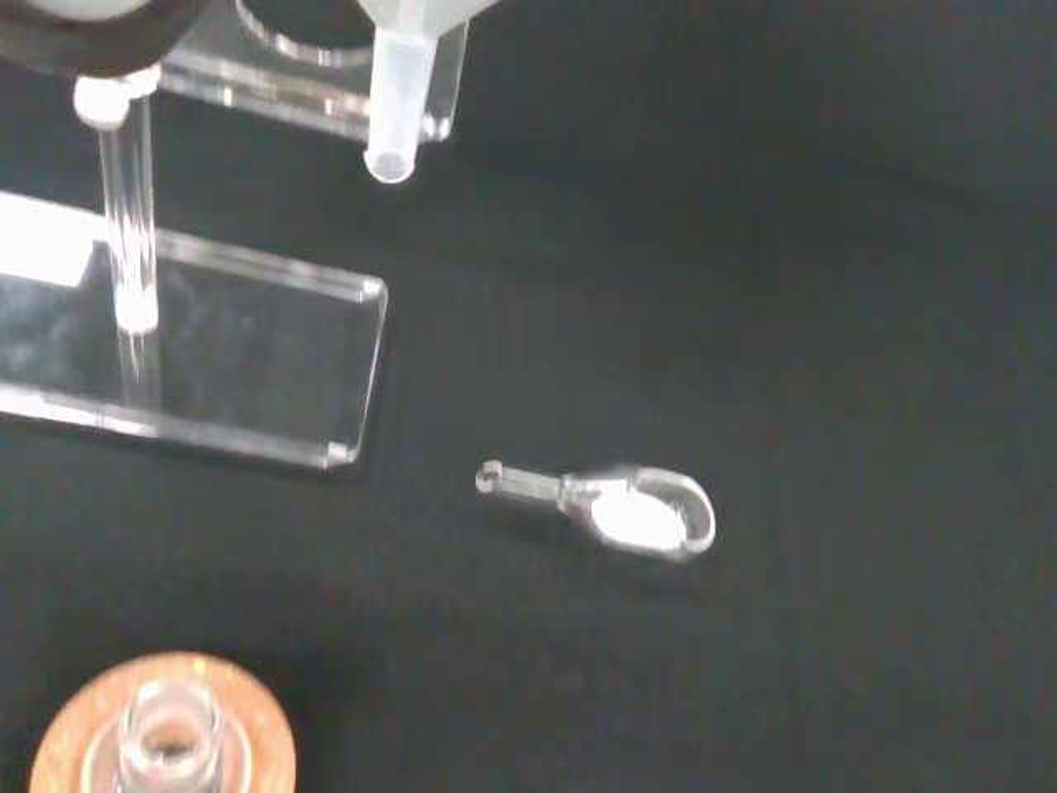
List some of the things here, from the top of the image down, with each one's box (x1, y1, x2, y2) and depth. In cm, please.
clear acrylic stand: [0, 76, 386, 468], 42.3 cm
clear glass tube: [99, 94, 159, 334], 35.3 cm
round cork ring: [30, 653, 296, 793], 31.2 cm
clear glass tube: [117, 681, 223, 793], 28.5 cm

